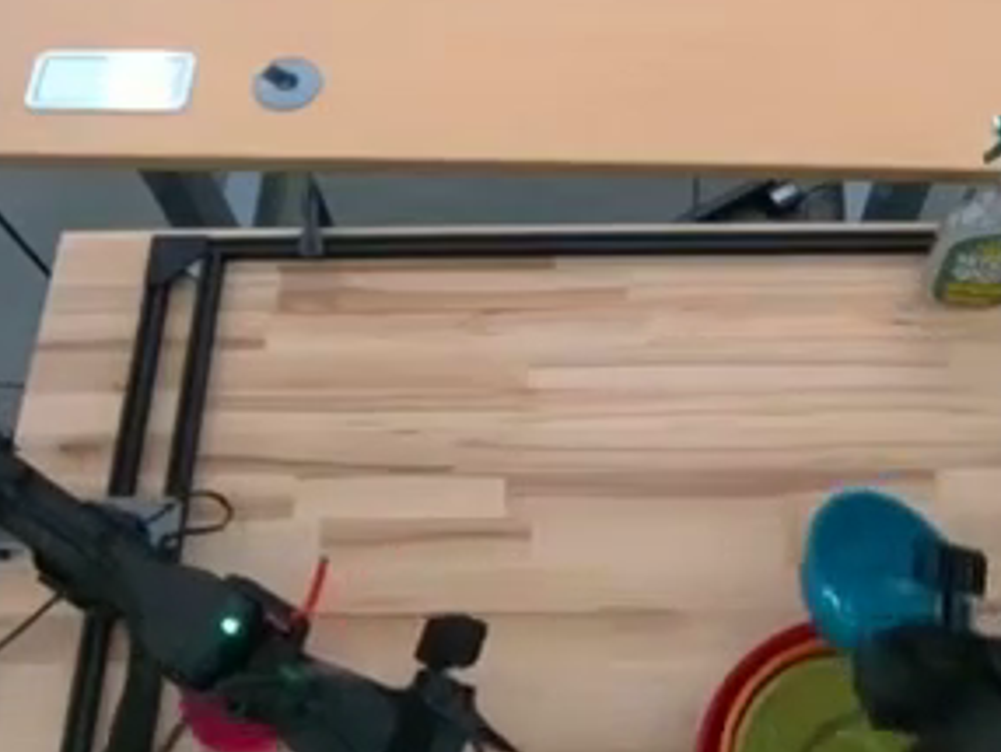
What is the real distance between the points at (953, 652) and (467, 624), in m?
0.336
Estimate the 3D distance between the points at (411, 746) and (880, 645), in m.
0.312
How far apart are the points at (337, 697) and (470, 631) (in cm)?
14.6
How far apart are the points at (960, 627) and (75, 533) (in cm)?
58.4
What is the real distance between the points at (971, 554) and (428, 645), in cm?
39.5
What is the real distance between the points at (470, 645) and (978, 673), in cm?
34.7
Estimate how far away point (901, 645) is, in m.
0.724
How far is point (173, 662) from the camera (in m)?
0.695
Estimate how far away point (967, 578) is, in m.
0.777
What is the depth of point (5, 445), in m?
0.672
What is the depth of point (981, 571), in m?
0.783
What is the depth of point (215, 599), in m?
0.710
